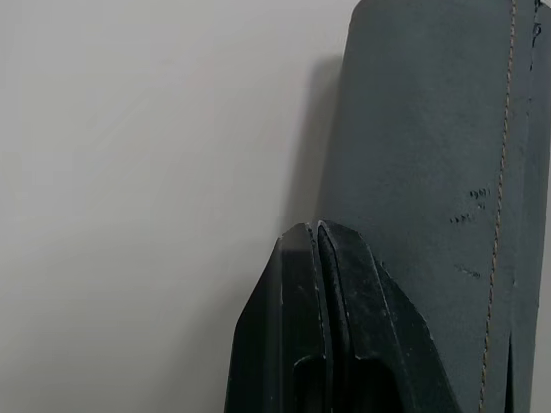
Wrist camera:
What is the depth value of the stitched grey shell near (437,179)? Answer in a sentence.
The range from the camera to the stitched grey shell near (437,179) is 9.3cm.
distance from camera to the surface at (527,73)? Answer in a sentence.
Looking through the camera, the surface at (527,73) is about 9.6cm away.
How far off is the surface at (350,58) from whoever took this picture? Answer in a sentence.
From the lens, the surface at (350,58) is about 11.7cm away.
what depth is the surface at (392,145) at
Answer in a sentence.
The picture puts the surface at (392,145) at a depth of 10.0cm.
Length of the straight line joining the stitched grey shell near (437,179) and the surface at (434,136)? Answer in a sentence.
As the crow flies, the stitched grey shell near (437,179) to the surface at (434,136) is 1.2cm.
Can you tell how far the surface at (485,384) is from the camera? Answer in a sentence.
The surface at (485,384) appears at a camera distance of 7.6cm.
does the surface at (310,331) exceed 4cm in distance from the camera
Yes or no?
yes
